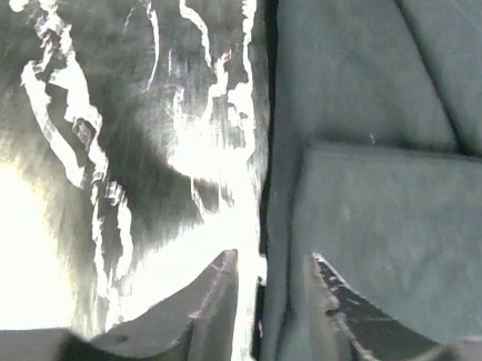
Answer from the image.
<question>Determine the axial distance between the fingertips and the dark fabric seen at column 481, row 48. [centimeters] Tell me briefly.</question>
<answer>Around 13.4 centimetres forward.</answer>
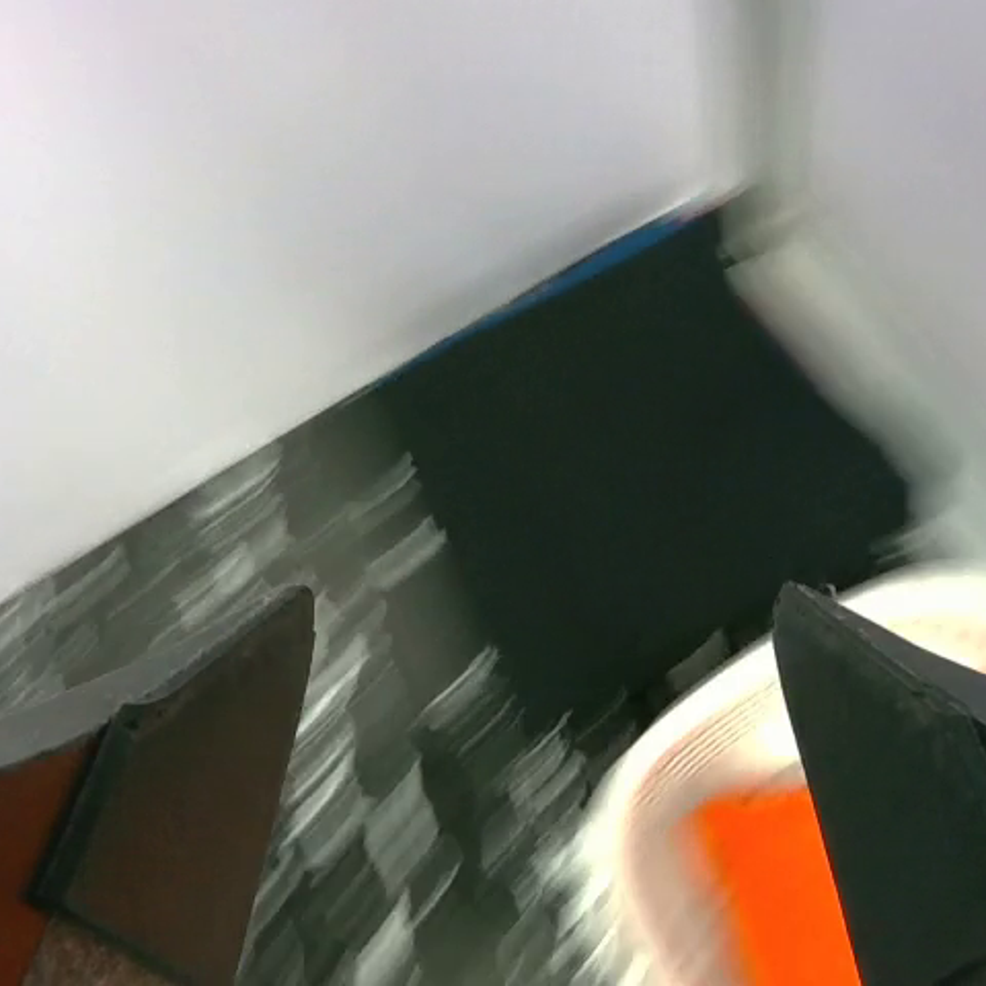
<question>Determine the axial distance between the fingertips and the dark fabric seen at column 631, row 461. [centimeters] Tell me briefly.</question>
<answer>Around 24.4 centimetres forward.</answer>
